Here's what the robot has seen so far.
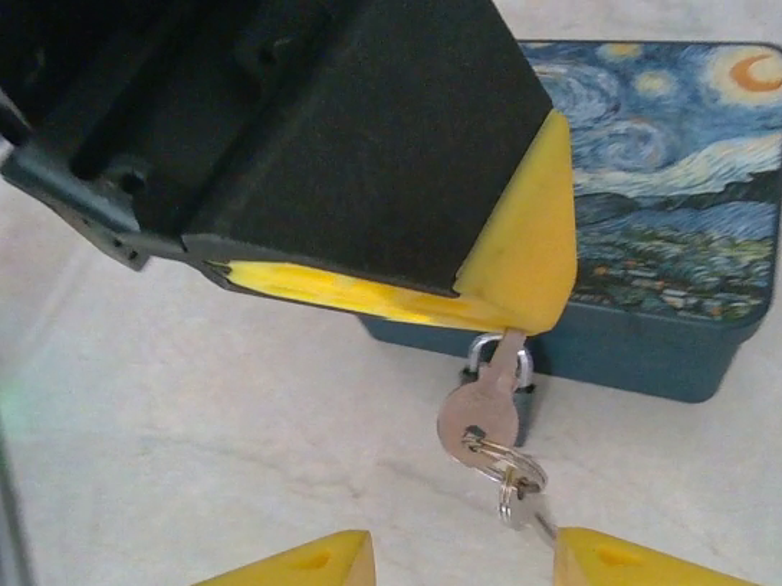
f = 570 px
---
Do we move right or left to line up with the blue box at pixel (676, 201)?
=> Right
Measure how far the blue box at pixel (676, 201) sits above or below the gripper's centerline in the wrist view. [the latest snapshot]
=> 3.2 centimetres up
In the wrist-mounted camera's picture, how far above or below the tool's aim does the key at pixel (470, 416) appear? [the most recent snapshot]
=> 1.2 centimetres up
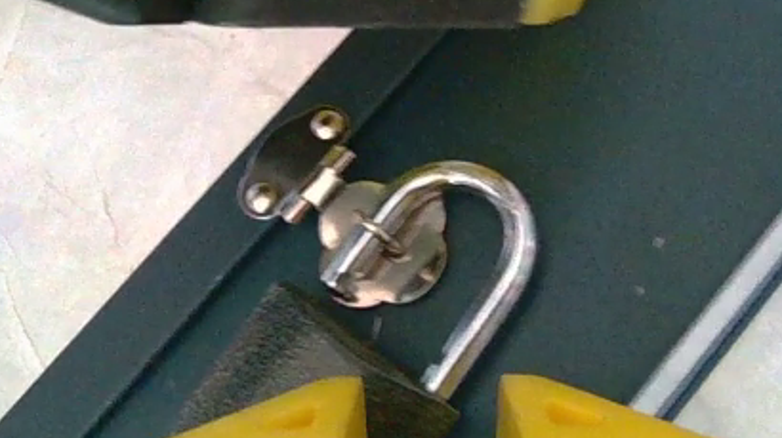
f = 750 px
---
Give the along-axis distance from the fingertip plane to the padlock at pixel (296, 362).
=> 1.4 centimetres
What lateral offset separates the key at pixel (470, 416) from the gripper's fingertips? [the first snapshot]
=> 0.2 centimetres to the right
